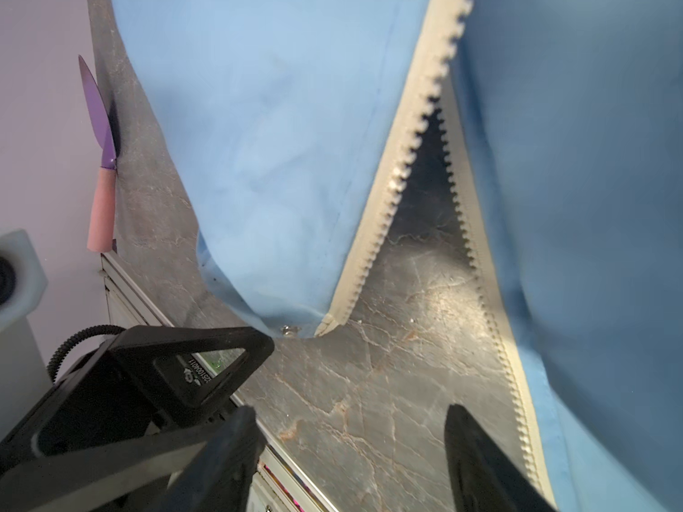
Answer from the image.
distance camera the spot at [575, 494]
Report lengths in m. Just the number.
0.111
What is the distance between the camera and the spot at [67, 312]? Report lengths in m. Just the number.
0.511
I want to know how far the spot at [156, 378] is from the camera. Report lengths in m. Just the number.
0.171
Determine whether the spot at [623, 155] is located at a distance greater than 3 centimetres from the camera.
yep
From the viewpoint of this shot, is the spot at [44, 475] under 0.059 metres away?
nope
